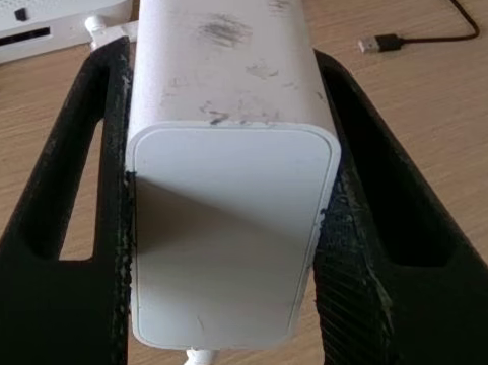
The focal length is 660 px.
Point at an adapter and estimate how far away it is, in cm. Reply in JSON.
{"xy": [229, 145], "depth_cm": 9.1}
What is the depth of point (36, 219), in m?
0.087
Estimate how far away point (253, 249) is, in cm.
10.4
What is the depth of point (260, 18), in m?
0.109
